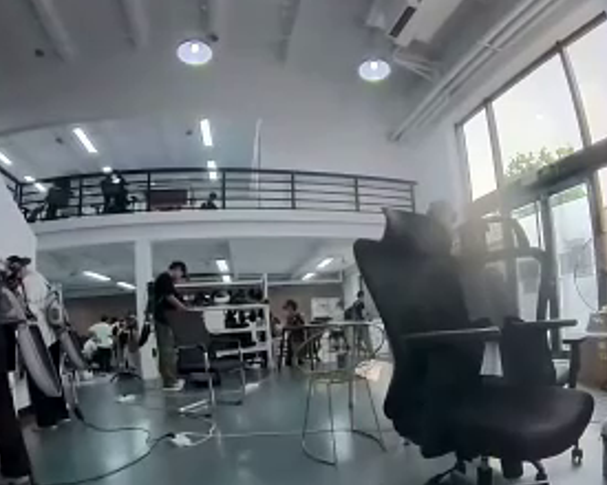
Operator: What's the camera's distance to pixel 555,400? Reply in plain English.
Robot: The camera's distance to pixel 555,400 comes out to 0.74 metres.
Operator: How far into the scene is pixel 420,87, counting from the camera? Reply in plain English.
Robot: In camera coordinates, pixel 420,87 has a depth of 6.28 metres.
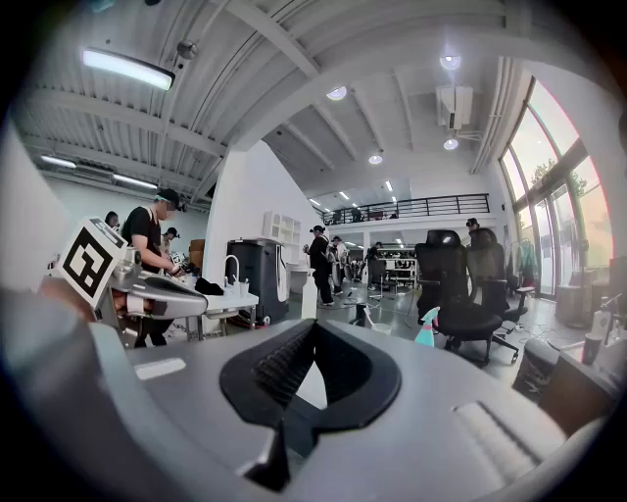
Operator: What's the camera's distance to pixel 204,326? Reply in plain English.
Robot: The camera's distance to pixel 204,326 comes out to 1.44 metres.
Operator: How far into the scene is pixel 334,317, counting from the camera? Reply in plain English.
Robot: In camera coordinates, pixel 334,317 has a depth of 2.09 metres.
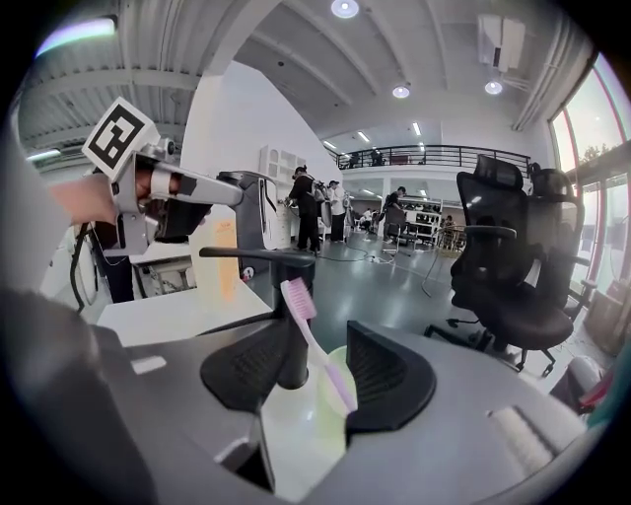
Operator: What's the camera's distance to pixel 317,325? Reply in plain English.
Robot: The camera's distance to pixel 317,325 comes out to 0.89 metres.
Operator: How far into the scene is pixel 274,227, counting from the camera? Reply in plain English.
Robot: In camera coordinates, pixel 274,227 has a depth of 1.60 metres.
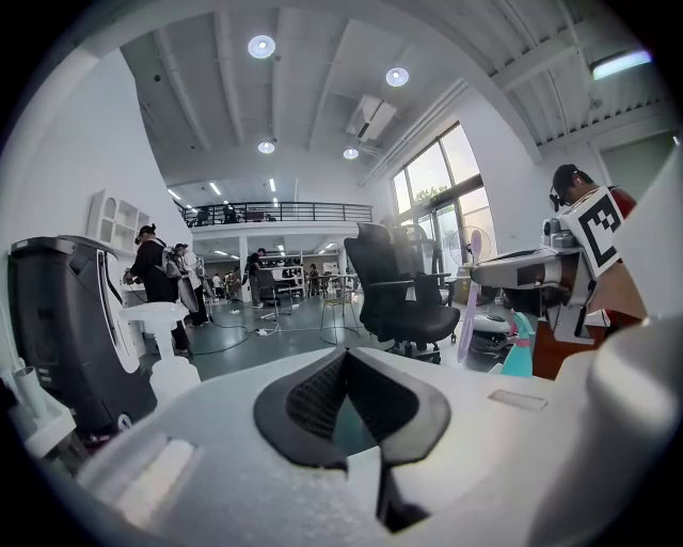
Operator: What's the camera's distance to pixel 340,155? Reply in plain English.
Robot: The camera's distance to pixel 340,155 comes out to 5.61 metres.
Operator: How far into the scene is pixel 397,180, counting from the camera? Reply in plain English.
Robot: In camera coordinates, pixel 397,180 has a depth of 5.49 metres.
